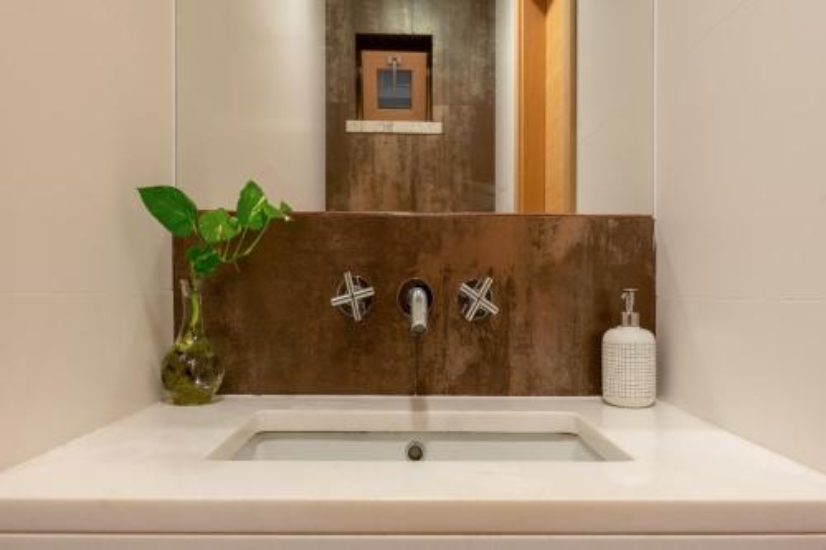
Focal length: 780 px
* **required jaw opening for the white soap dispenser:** 2.9 inches.
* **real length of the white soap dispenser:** 6.5 inches.
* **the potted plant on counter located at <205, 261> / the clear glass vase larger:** The potted plant on counter.
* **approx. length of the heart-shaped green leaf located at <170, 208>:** 3.6 inches.
